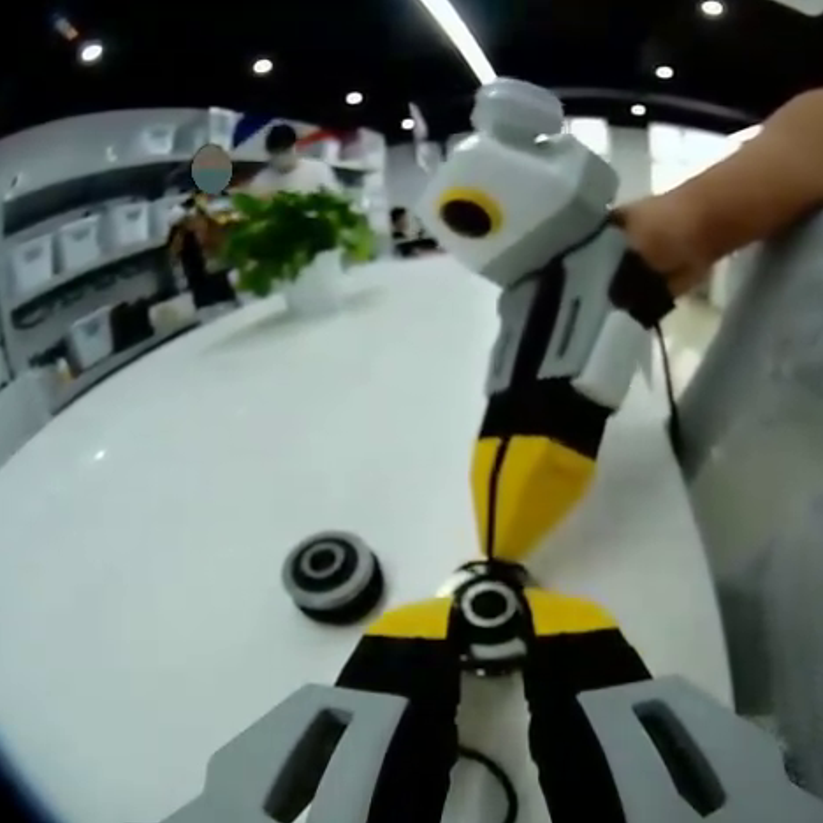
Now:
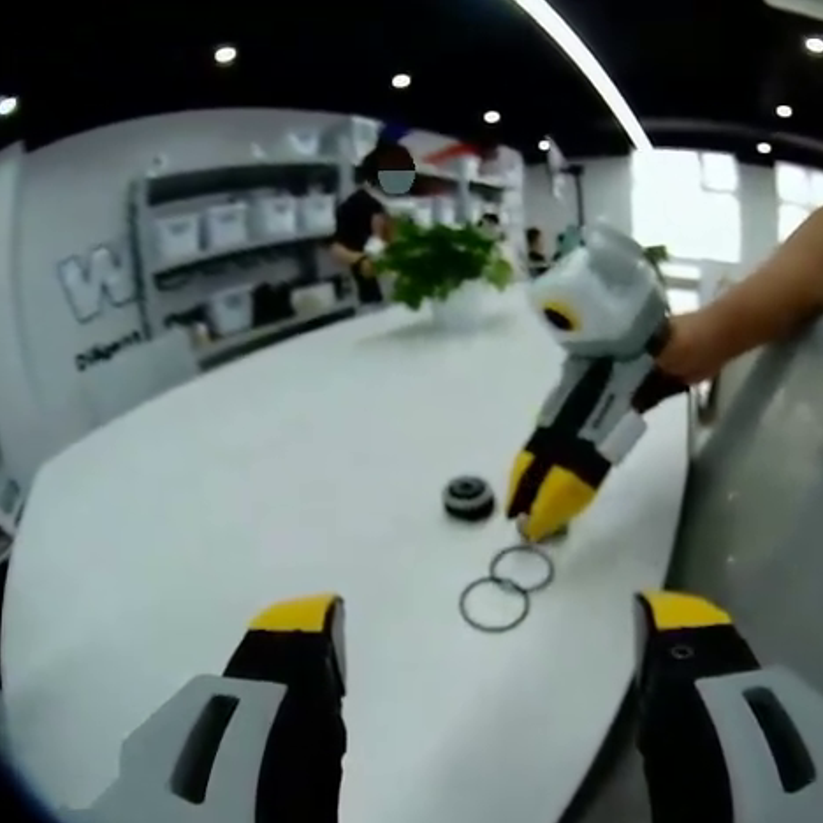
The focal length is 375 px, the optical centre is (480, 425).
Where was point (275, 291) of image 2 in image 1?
[133, 309]
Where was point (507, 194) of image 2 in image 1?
[369, 177]
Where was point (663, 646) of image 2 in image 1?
on the gripper
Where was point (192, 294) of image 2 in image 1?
[53, 328]
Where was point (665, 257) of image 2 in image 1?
hidden
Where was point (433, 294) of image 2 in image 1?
[282, 274]
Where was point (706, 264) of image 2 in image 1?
hidden
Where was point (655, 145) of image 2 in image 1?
hidden
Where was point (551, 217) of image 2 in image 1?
[414, 196]
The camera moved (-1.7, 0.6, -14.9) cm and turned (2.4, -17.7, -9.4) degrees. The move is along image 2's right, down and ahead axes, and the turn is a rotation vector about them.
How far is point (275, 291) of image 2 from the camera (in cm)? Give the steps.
Match in image 1: (133, 309)
Lens distortion: too large to triangulate
Depth ~ 208.5 cm
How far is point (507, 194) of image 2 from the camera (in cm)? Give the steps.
Match in image 1: (369, 177)
Lens distortion: too large to triangulate
Depth ~ 388.6 cm
